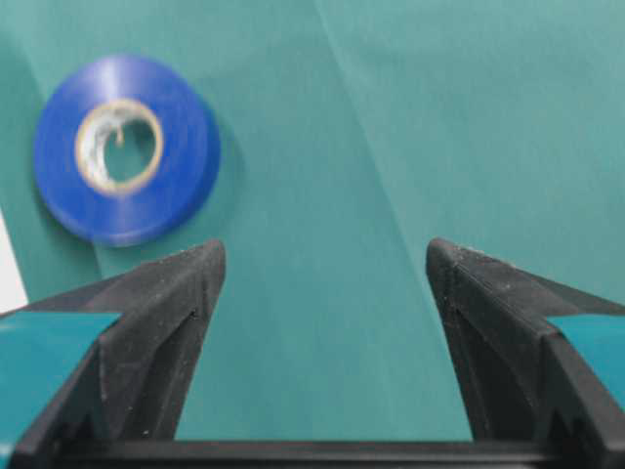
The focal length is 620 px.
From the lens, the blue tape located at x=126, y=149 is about 27.1 centimetres away.
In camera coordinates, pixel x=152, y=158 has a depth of 26.9 centimetres.
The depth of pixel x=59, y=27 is 28.2 centimetres.
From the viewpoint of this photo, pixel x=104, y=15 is 28.0 centimetres away.
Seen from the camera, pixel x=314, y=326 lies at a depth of 25.2 centimetres.
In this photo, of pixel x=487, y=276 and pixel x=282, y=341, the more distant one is pixel x=282, y=341.
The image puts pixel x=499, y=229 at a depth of 24.5 centimetres.
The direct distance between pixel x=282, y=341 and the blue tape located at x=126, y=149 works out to 10.7 centimetres.
